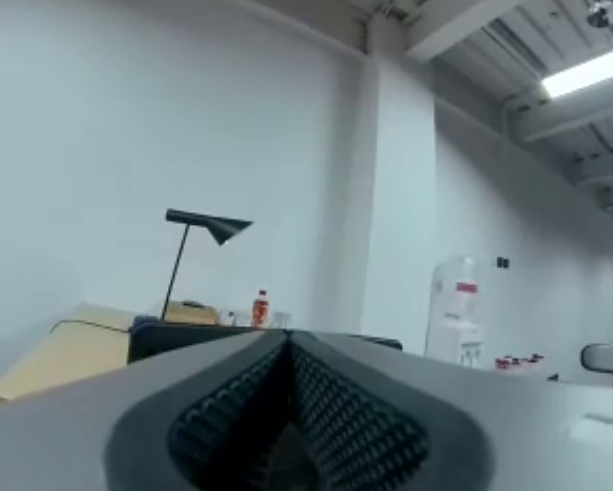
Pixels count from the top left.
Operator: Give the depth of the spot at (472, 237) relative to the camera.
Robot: ~259.0 cm
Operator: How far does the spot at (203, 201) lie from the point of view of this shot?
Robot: ~154.5 cm
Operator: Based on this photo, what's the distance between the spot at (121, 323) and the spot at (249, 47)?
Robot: ~161.9 cm
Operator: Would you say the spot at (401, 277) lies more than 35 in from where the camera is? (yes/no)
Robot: yes
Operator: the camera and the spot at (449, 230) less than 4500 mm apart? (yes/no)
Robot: yes
